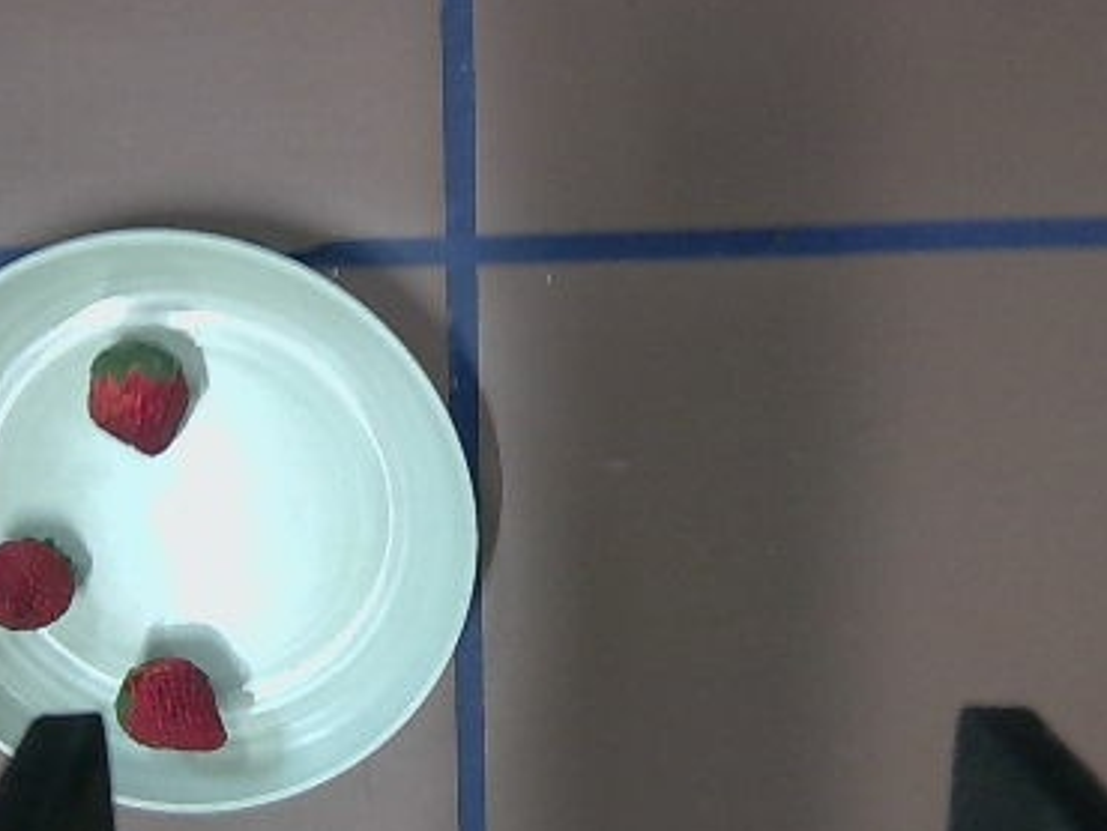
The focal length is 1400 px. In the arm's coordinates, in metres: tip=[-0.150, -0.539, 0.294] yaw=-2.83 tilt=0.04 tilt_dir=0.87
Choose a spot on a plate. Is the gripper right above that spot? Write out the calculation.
Plate: pixel (288, 551)
Going straight down, the gripper lands at: (519, 322)
Offset right in the picture ≈ -0.076 m
Offset up in the picture ≈ -0.076 m
Picture right, in the arm's axes = (cos(yaw), sin(yaw)) = (cos(-2.83), sin(-2.83)) = (-0.952, -0.307)
Picture up, in the arm's axes = (-sin(yaw), cos(yaw)) = (0.307, -0.952)
Move = offset right × picture right + offset up × picture up = -0.076 × (-0.952, -0.307) + (-0.076) × (0.307, -0.952) = (0.049, 0.096) m
Target = tip + move = (-0.150, -0.539) + (0.049, 0.096) = (-0.101, -0.443) m
Distance to move = √(0.049² + 0.096²) = 0.108 m
Lined up (within 0.02 m)? 0.108 ≥ 0.02, so no
